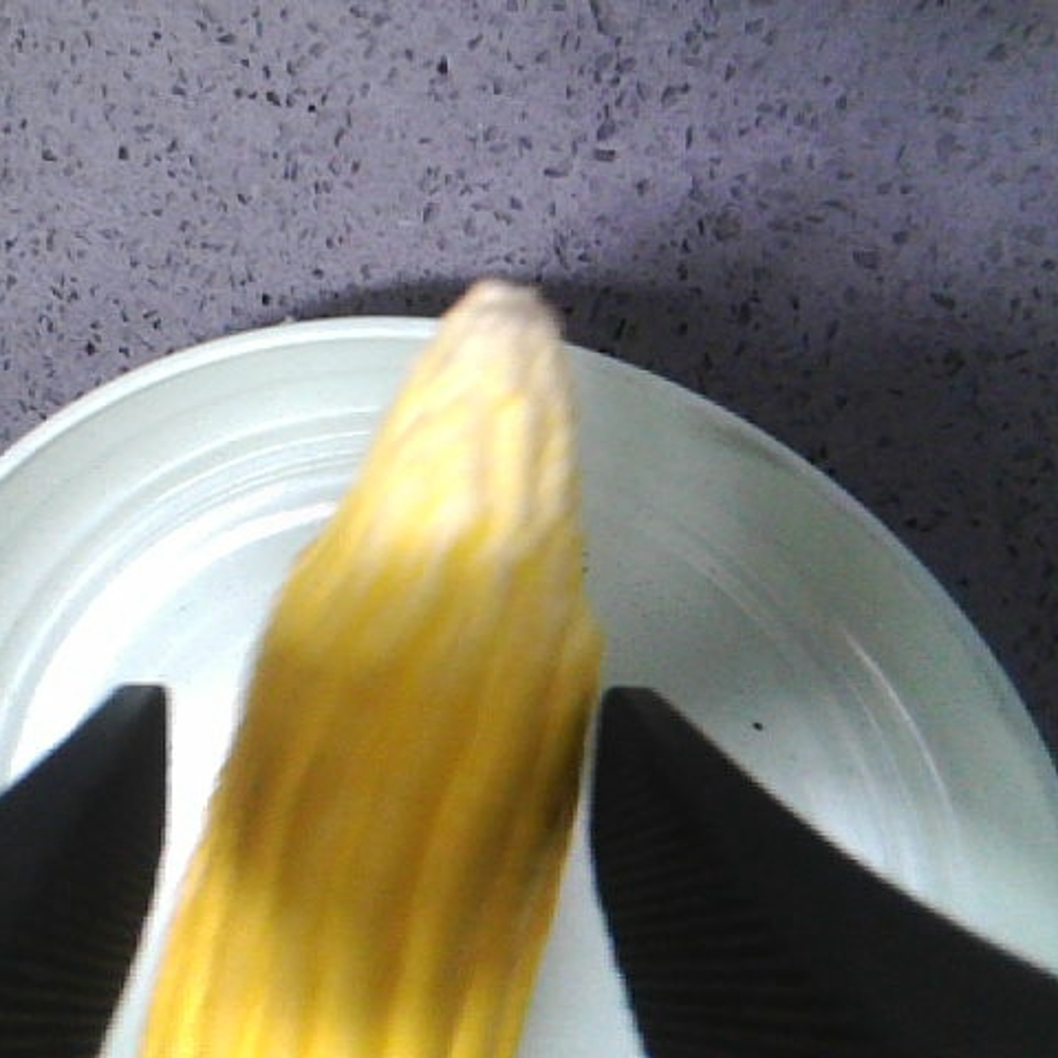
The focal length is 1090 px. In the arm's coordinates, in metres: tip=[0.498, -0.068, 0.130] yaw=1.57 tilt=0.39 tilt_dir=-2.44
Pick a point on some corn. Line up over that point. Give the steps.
Corn: at (366, 902)
Spot straight below the gripper: (390, 769)
Offset right in the picture ≈ 0.000 m
Offset up in the picture ≈ -0.010 m
Picture right, in the arm's axes = (cos(yaw), sin(yaw)) = (cos(1.57), sin(1.57)) = (0.001, 1.000)
Picture up, in the arm's axes = (-sin(yaw), cos(yaw)) = (-1.000, 0.001)
Move = offset right × picture right + offset up × picture up = 0.000 × (0.001, 1.000) + (-0.010) × (-1.000, 0.001) = (0.010, 0.000) m
Goal = tip + move = (0.498, -0.068) + (0.010, 0.000) = (0.508, -0.068) m
Distance to move = √(0.010² + 0.000²) = 0.010 m
Lined up before moving (within 0.02 m)? 0.010 < 0.02, so yes
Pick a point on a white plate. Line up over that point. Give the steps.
White plate: at (120, 549)
Spot straight below the gripper: (390, 769)
Offset right in the picture ≈ -0.066 m
Offset up in the picture ≈ 0.013 m
Picture right, in the arm's axes = (cos(yaw), sin(yaw)) = (cos(1.57), sin(1.57)) = (0.001, 1.000)
Picture up, in the arm's axes = (-sin(yaw), cos(yaw)) = (-1.000, 0.001)
Move = offset right × picture right + offset up × picture up = -0.066 × (0.001, 1.000) + 0.013 × (-1.000, 0.001) = (-0.013, -0.066) m
Goal = tip + move = (0.498, -0.068) + (-0.013, -0.066) = (0.485, -0.134) m
Distance to move = √((-0.013)² + (-0.066)²) = 0.067 m
Lined up before moving (within 0.02 m)? 0.067 ≥ 0.02, so no
